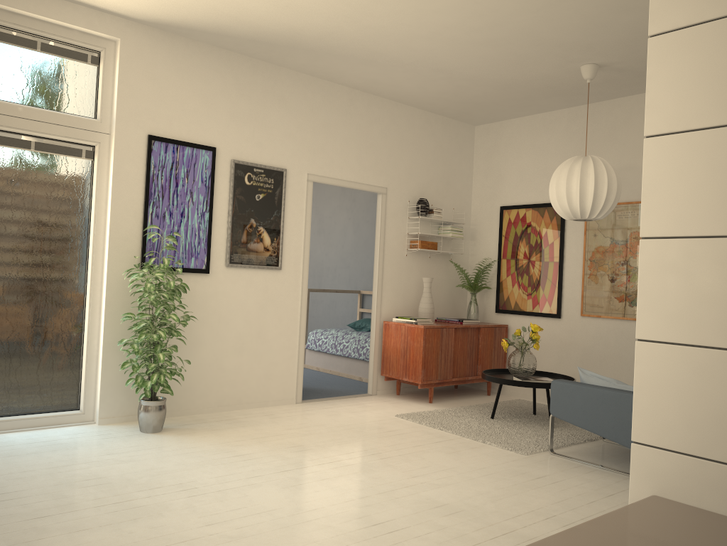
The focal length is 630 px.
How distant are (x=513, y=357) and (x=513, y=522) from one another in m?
2.41

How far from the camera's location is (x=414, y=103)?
6280 mm

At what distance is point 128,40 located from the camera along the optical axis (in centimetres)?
453

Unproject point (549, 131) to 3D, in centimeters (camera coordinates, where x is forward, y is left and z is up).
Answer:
(632, -187, 137)

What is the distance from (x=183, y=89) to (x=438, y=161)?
2.87m

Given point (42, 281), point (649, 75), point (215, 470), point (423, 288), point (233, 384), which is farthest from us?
point (423, 288)

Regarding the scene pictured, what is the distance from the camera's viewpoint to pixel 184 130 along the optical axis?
4823mm

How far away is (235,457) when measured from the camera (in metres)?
3.83

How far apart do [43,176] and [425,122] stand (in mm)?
3713

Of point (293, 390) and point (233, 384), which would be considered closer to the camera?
point (233, 384)

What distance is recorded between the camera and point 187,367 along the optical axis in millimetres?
4877

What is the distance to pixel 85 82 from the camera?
446 cm

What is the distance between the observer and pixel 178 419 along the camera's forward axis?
4.73 m

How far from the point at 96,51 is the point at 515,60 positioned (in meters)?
3.13

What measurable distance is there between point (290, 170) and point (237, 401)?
6.54 feet

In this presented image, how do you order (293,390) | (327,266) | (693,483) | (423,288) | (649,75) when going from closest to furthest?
(693,483) → (649,75) → (293,390) → (423,288) → (327,266)

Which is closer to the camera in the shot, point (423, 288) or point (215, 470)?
point (215, 470)

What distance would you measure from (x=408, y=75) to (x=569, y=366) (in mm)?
3099

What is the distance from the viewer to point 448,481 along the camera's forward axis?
357 centimetres

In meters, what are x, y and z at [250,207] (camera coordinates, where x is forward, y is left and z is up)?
(5.19, 0.93, 0.50)

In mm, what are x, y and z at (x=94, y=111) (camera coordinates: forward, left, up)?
(4507, 1924, 1123)

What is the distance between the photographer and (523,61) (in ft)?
16.3

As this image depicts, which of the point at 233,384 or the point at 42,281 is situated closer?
the point at 42,281
